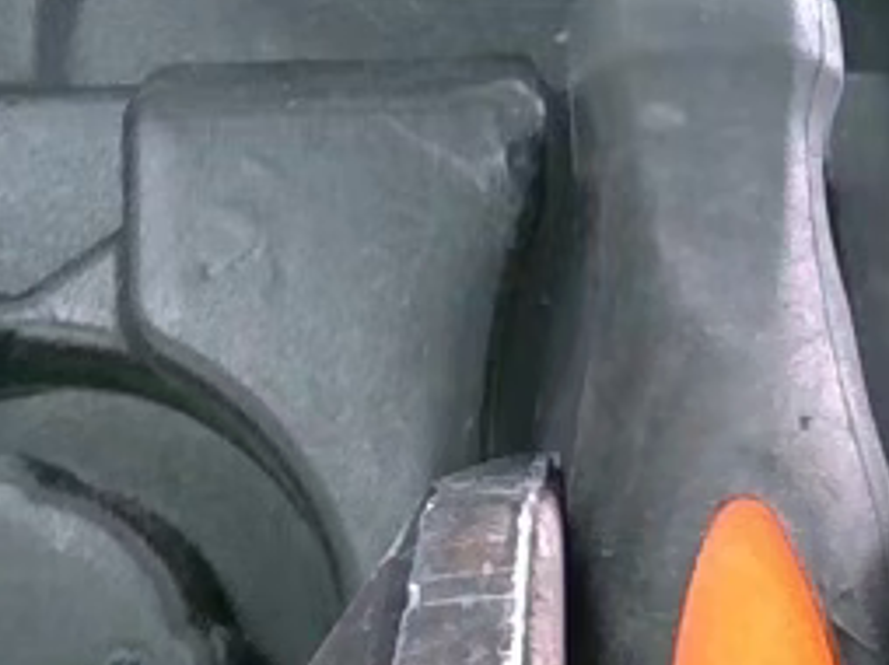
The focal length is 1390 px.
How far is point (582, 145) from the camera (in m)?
0.10
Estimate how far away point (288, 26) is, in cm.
12.9
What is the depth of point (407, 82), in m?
0.11
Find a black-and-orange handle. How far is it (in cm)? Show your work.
Pixel: (729, 579)
Endpoints: (570, 478), (876, 444)
Apparent size = √((876 − 570)² + (478 − 444)²) = 308 px
True size ≈ 2.0 cm
Depth = focal length × true size / apparent size = 1390 × 2.0 / 308 = 9.0 cm
